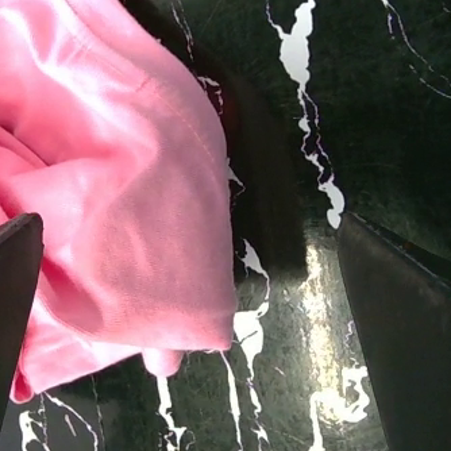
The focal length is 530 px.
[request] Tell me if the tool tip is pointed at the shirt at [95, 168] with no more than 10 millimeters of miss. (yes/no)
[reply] No.
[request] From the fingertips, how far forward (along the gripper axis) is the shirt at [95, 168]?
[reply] 3 centimeters along the approach axis.
